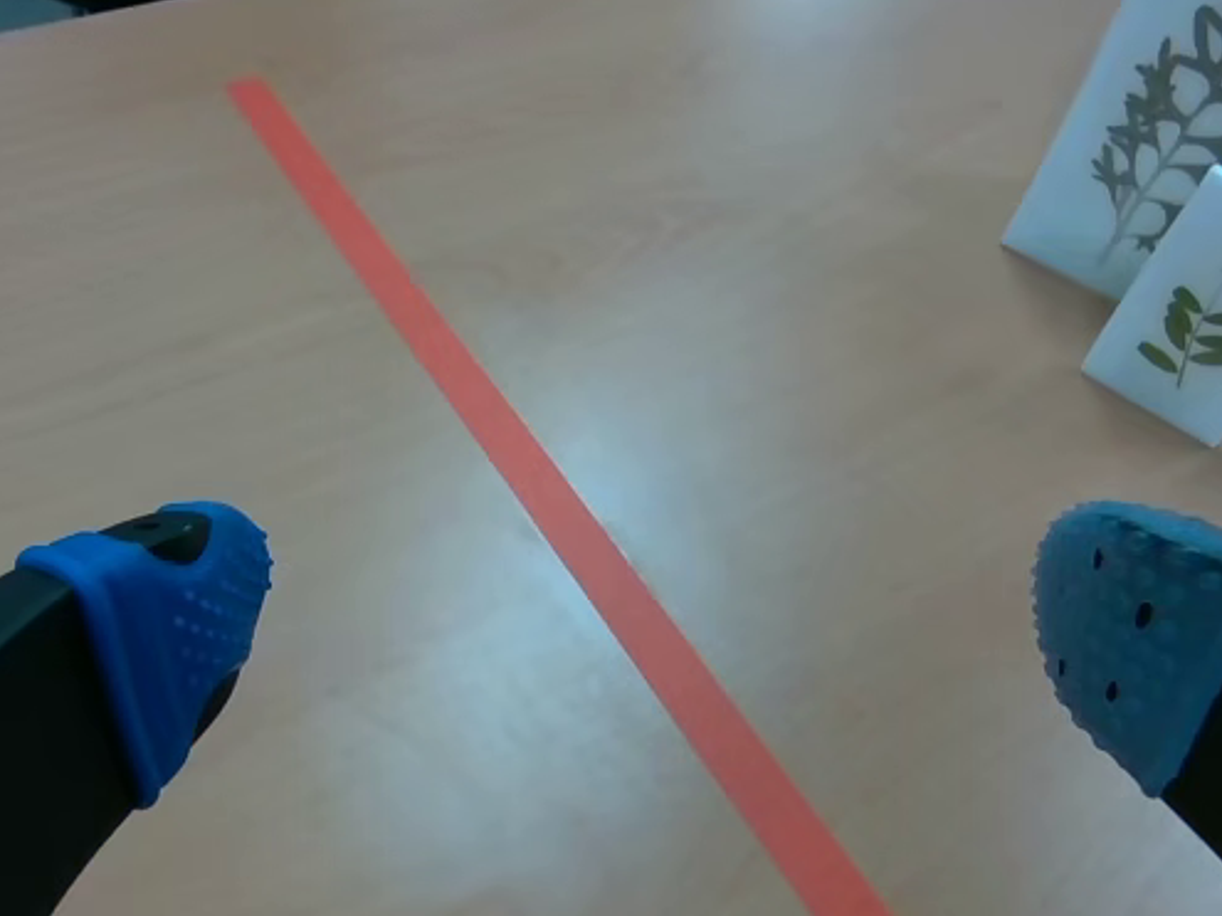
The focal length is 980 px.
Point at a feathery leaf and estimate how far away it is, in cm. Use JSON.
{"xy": [1176, 102], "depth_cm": 37.0}
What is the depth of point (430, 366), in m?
0.373
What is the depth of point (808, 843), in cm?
27.8
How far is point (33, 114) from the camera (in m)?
0.446
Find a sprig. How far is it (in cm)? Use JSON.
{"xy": [1181, 332], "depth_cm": 37.0}
